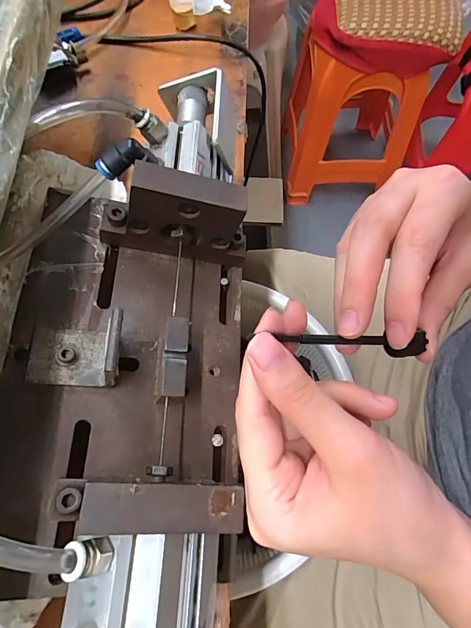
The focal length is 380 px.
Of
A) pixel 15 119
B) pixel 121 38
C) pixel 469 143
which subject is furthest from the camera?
pixel 469 143

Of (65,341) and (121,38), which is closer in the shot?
(65,341)

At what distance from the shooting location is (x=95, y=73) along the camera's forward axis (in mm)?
417

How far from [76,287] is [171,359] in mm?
87

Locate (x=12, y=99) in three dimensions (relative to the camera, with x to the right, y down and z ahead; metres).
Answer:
(-0.121, -0.116, 0.213)

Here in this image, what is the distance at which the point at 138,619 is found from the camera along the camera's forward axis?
0.16m

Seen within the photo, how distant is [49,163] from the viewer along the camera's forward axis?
0.31 metres

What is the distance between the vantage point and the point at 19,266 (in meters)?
0.27

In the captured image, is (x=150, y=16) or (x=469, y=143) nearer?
(x=150, y=16)

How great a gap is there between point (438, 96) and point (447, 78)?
0.222 ft

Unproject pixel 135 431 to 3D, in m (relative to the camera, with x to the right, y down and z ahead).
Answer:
(-0.062, 0.073, 0.242)

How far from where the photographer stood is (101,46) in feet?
1.41

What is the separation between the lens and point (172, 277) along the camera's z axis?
0.933 ft

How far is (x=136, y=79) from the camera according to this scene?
1.361ft

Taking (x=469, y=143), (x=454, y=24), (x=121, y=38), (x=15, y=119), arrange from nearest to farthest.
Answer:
(x=15, y=119), (x=121, y=38), (x=454, y=24), (x=469, y=143)

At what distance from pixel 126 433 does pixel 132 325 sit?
70mm

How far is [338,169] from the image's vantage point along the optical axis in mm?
1094

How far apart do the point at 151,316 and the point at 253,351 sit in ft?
0.45

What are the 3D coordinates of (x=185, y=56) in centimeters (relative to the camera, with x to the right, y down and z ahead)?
(-5.5, -28.5, 42.8)

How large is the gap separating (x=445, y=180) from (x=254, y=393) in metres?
0.13

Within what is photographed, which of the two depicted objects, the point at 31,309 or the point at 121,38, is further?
the point at 121,38

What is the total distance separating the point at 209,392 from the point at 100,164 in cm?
15.9

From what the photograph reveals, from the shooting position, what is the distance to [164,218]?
25.0 cm
